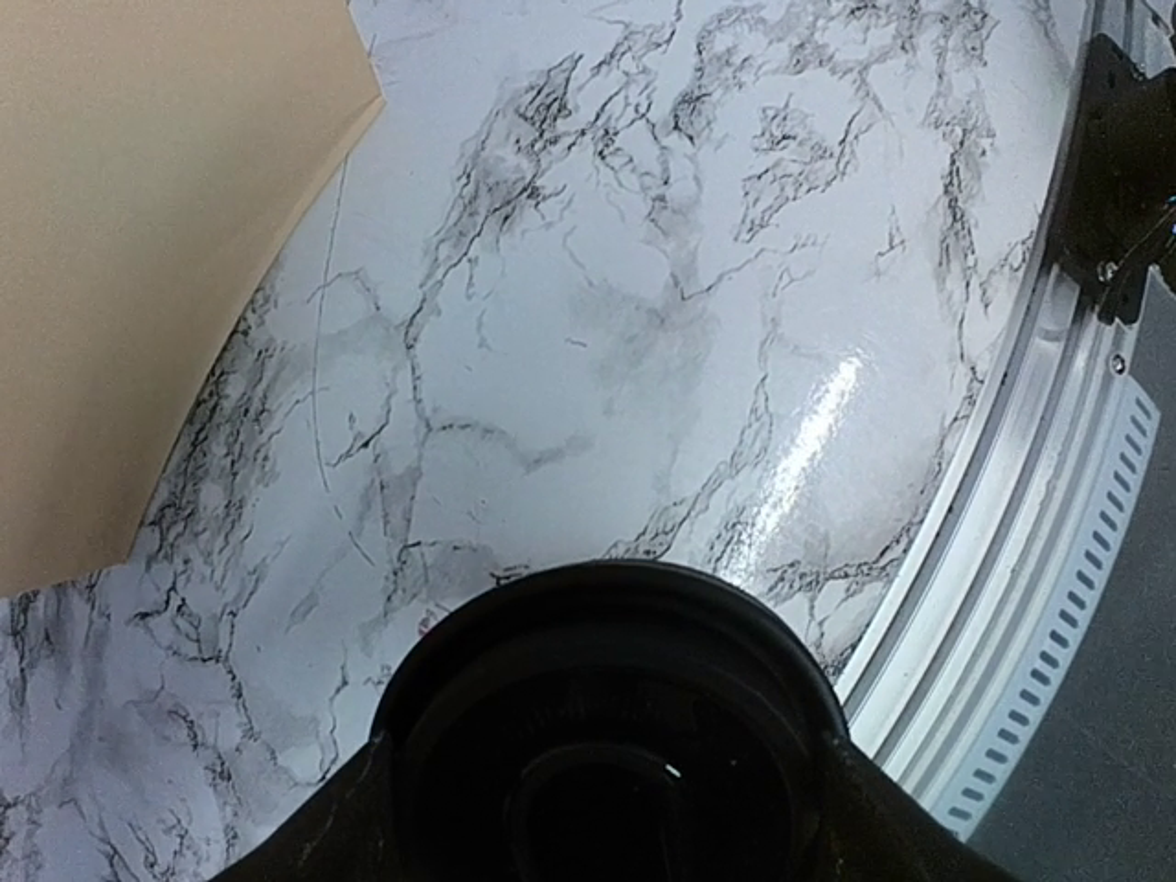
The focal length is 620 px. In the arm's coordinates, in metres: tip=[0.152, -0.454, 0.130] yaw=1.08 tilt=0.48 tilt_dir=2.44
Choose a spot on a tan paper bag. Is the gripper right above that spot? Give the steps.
Tan paper bag: at (173, 129)
Where the gripper would land: (605, 776)
Gap right in the image ~ -0.102 m
Gap up in the image ~ 0.137 m
Image right, in the arm's axes = (cos(yaw), sin(yaw)) = (cos(1.08), sin(1.08)) = (0.471, 0.882)
Image up, in the arm's axes = (-sin(yaw), cos(yaw)) = (-0.882, 0.471)
Move = gap right * image right + gap up * image up = -0.102 * (0.471, 0.882) + 0.137 * (-0.882, 0.471) = (-0.169, -0.025) m
Goal = tip + move = (0.152, -0.454) + (-0.169, -0.025) = (-0.017, -0.479) m
Distance to move = sqrt((-0.169)**2 + (-0.025)**2) = 0.171 m
Lined up (within 0.02 m)? 0.171 >= 0.02, so no
